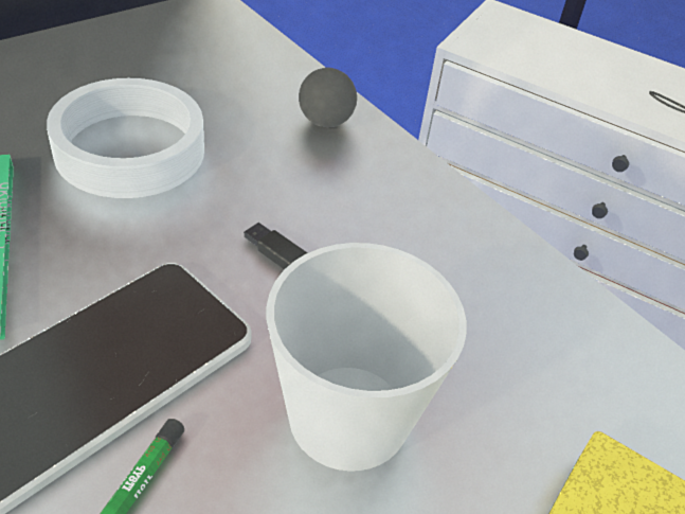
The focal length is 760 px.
How far off is the spot at x=653, y=494 from whoever took this picture in m? A rough figure will do. Return JSON.
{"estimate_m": 0.32}
Compute the depth of the plug at pixel x=273, y=245 in camera coordinates. Report lengths in m. A rough figure will do. Return JSON.
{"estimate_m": 0.43}
For this image, determine the depth of the phone at pixel x=73, y=388. Report lengths in m. A rough figure will do. Return JSON.
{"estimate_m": 0.35}
